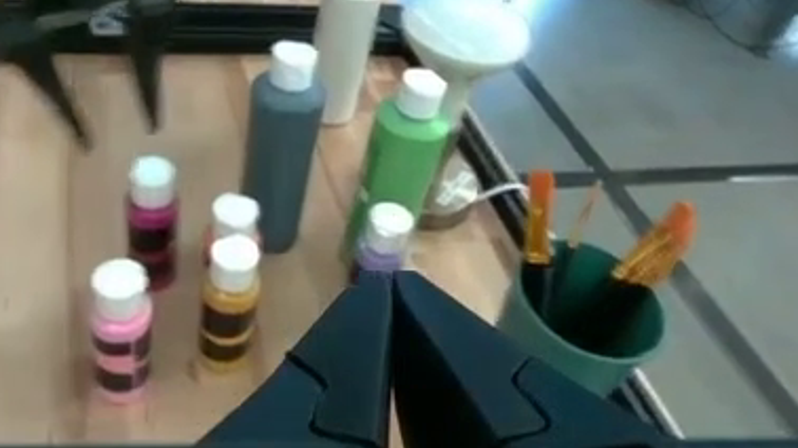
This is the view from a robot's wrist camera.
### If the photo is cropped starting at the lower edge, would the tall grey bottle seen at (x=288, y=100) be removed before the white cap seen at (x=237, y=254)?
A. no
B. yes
A.

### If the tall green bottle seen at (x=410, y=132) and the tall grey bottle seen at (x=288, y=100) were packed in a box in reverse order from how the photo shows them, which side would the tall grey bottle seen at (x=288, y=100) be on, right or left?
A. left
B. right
B.

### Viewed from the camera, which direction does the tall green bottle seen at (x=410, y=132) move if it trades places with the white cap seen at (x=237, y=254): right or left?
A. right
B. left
B.

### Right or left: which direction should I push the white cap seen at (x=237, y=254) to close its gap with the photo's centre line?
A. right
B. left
A.

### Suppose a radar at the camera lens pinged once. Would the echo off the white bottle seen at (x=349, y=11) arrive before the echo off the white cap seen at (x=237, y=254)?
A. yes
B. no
B.

